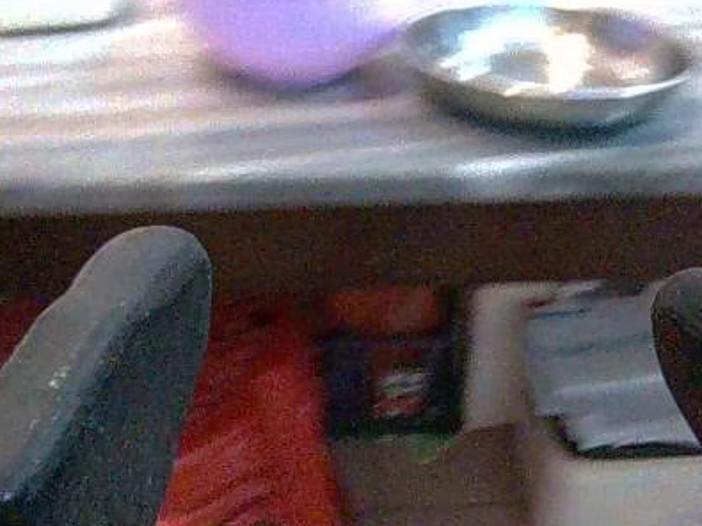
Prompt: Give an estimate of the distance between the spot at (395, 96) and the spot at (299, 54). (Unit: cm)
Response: The distance is about 5.8 centimetres.

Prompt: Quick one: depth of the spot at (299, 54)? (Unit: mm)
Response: Approximately 377 millimetres.

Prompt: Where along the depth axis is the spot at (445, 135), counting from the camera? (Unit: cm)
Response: About 36.1 centimetres from the camera.

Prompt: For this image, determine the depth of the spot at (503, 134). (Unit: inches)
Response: Somewhere near 14.1 inches.

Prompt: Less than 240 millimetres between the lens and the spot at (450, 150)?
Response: No.

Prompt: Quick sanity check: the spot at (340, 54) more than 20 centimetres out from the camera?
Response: Yes.

